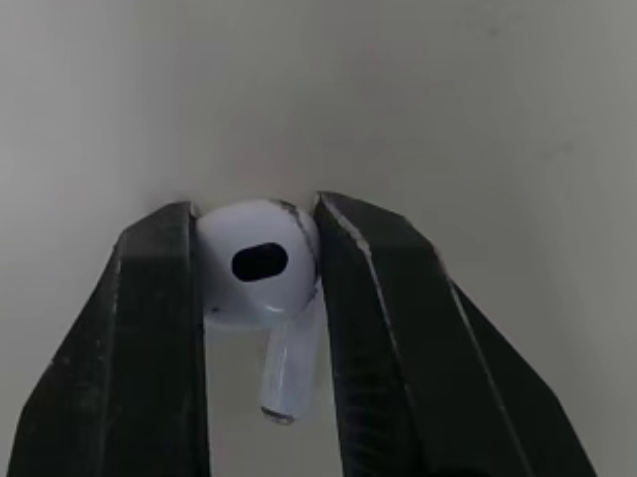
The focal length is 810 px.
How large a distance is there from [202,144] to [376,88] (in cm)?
2.3

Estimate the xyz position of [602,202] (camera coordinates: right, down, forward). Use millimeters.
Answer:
(37, -5, 113)

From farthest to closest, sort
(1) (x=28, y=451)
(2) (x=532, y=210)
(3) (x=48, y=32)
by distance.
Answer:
(2) (x=532, y=210)
(3) (x=48, y=32)
(1) (x=28, y=451)

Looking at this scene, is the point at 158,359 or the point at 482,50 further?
the point at 482,50

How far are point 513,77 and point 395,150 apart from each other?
0.02 meters

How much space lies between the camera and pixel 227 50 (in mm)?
94

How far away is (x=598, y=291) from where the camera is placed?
118 millimetres

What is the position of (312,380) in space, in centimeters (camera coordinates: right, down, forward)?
(-0.1, 1.8, 10.9)

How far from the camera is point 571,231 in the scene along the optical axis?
114 mm

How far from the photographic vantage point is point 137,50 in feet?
0.30

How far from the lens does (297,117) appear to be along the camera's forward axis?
10.0cm

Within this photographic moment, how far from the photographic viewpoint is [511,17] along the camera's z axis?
0.10 m

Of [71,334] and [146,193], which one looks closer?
[71,334]

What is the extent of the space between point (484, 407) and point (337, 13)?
0.05m

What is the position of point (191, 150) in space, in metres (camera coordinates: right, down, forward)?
(-0.016, -0.011, 0.099)

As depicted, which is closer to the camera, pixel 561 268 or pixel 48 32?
pixel 48 32

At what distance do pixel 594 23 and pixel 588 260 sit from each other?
0.03 metres

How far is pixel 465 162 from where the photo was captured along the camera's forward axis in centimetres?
10.7

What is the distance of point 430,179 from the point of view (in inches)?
4.22

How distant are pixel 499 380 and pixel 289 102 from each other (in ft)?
0.14

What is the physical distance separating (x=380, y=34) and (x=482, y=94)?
1.5 cm

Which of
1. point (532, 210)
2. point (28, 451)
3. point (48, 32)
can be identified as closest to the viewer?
point (28, 451)

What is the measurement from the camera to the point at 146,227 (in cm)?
8.4
